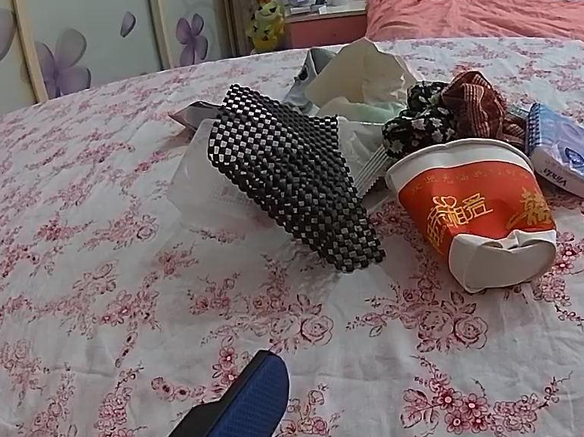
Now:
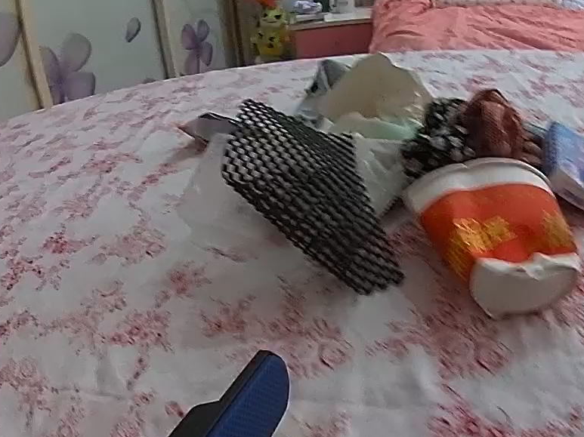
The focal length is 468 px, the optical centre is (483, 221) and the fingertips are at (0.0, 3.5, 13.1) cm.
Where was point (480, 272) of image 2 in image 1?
[457, 247]
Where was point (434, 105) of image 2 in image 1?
[417, 88]
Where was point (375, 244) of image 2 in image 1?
[357, 222]
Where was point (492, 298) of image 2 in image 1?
[469, 273]
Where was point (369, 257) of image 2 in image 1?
[351, 236]
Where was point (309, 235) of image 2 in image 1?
[292, 214]
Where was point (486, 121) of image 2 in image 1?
[467, 103]
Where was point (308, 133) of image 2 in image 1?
[293, 116]
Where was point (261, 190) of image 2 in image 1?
[246, 171]
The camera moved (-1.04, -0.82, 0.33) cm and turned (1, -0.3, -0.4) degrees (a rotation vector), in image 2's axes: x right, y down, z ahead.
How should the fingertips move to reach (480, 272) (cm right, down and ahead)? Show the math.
In image 1: (457, 247)
Lens distortion: small
With the camera's turn undone = (457, 247) rotated by (-1, 0.3, 0.4) degrees = (459, 255)
Shift in x = 459 - 480 = -21 px
Pixels from centre = 459 - 483 = -24 px
Depth = (focal length × move right - pixels from centre × move ahead) / shift = (468 × (-1.04) - (-24) × 0.33) / (-21) = (-486.72 - (-7.92)) / (-21) = -478.8 / (-21) = 22.8 cm
Right of the camera = (x - centre x) × depth / focal length = (480 - 483) × 22.8 / 468 = -0.1 cm
Down from the camera = (y - centre y) × depth / focal length = (272 - 221) × 22.8 / 468 = 2.5 cm
From the fingertips = (right, down, depth) - fingertips = (-0.1, 2.5, 22.8) - (0.0, 3.5, 13.1) = (-0.1, -1.0, 9.7) cm
Between the fingers? no
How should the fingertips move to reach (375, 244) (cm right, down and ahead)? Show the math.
In image 1: (357, 222)
Lens distortion: too large to triangulate
Estimated depth ≈ 26.2 cm
Right of the camera = (x - centre x) × depth / focal length = (375 - 483) × 26.2 / 468 = -6.0 cm
Down from the camera = (y - centre y) × depth / focal length = (244 - 221) × 26.2 / 468 = 1.3 cm
From the fingertips = (right, down, depth) - fingertips = (-6.0, 1.3, 26.2) - (0.0, 3.5, 13.1) = (-6.0, -2.2, 13.1) cm
Between the fingers? no
